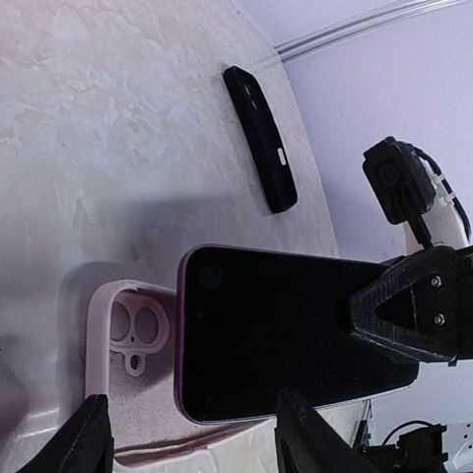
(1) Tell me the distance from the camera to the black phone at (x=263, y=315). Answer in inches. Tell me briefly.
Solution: Somewhere near 5.4 inches.
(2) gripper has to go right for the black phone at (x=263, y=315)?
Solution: Yep.
